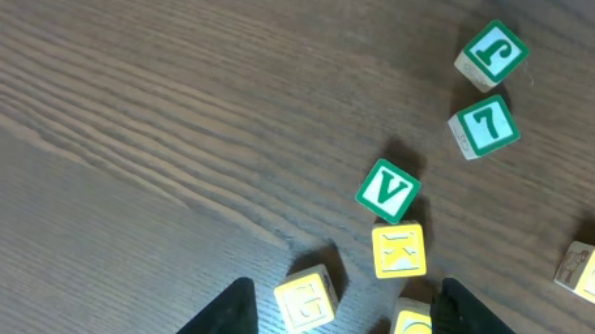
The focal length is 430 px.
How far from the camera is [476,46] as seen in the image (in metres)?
0.247

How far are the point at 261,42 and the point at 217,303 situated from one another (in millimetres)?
248

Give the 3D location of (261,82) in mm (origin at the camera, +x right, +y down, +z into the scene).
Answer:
(-25, -60, 302)

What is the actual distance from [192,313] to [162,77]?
6.65 inches

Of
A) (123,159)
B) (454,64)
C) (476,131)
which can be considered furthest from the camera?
(123,159)

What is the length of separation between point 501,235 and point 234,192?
0.183 metres

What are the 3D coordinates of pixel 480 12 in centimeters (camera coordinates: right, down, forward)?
(12.6, -10.6, 27.6)

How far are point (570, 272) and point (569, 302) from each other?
0.028 m

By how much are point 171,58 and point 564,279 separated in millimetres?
304

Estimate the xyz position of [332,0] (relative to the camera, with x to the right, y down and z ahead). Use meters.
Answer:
(0.025, -0.118, 0.295)

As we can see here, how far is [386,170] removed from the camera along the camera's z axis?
254 mm

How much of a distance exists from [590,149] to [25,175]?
0.399 meters

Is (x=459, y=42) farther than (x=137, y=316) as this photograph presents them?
No

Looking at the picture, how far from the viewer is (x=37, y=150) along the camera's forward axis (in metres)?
0.332

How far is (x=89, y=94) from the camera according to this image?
326 mm

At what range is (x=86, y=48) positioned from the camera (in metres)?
0.328

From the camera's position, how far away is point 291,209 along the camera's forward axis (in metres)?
0.295

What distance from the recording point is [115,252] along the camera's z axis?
1.042 ft

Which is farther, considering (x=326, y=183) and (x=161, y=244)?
(x=161, y=244)

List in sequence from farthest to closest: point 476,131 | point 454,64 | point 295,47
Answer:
point 295,47
point 454,64
point 476,131

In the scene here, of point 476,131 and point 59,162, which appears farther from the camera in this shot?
point 59,162

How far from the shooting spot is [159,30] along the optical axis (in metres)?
0.318

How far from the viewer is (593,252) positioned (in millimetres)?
231
